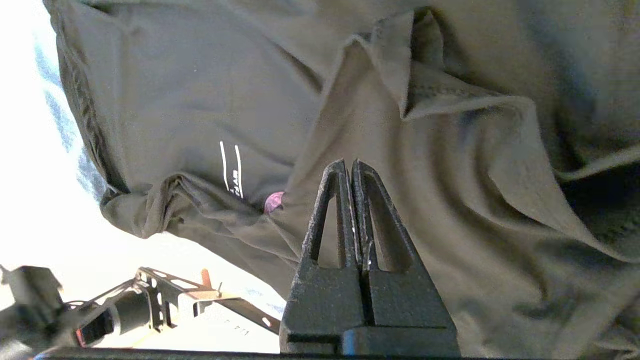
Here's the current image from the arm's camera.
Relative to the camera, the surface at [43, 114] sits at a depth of 50 cm.
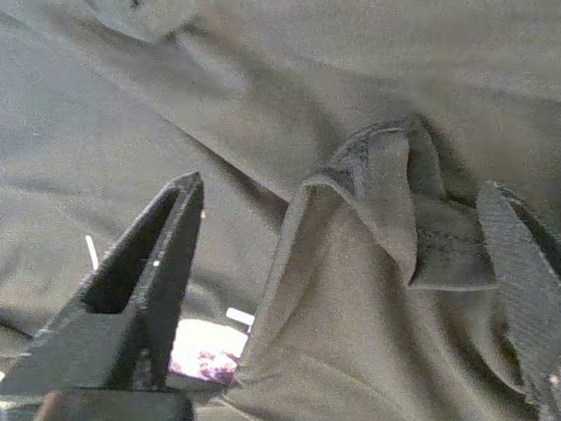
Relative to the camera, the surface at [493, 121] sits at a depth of 13 cm.
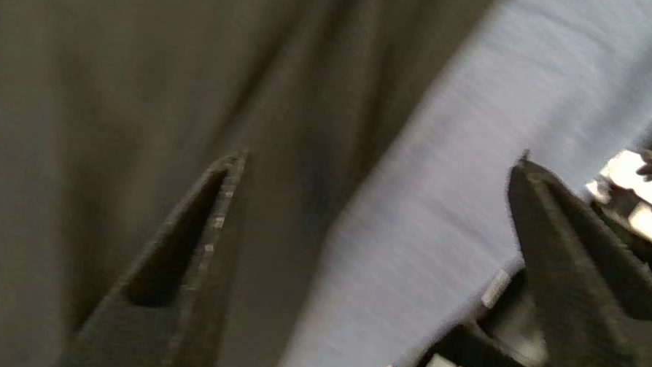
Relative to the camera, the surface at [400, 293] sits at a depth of 18 cm.
